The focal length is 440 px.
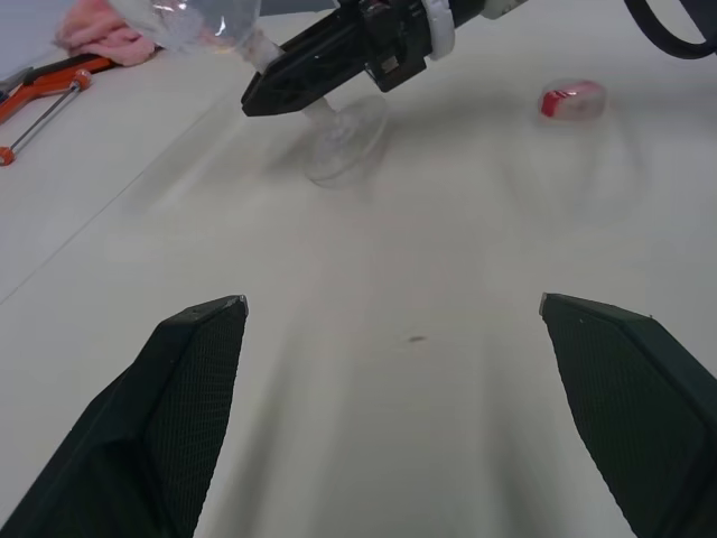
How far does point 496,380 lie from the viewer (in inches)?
6.60

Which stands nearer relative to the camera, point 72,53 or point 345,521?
point 345,521

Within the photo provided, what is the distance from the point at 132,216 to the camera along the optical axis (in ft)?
0.969

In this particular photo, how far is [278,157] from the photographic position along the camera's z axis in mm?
319

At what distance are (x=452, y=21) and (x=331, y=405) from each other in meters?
0.201

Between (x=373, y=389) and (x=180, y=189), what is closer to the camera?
(x=373, y=389)

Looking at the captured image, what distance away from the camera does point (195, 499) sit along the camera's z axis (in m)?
0.072

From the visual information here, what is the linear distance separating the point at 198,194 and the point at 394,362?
0.643 feet

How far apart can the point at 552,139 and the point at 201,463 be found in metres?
0.277

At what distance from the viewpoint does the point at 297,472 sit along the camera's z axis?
0.506 ft

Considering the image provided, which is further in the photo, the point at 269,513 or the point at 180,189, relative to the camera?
the point at 180,189

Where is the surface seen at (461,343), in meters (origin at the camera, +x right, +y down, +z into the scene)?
(0.042, 0.029, 0.181)

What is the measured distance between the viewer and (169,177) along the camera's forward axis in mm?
326

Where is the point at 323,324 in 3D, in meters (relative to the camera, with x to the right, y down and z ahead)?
(-0.015, 0.023, 0.199)

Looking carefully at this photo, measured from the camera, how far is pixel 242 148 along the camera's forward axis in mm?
340

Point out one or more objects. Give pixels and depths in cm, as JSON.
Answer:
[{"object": "small pinkish-red cap", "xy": [574, 99], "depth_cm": 28.3}]

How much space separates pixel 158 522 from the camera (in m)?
0.064

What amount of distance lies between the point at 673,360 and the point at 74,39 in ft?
2.223
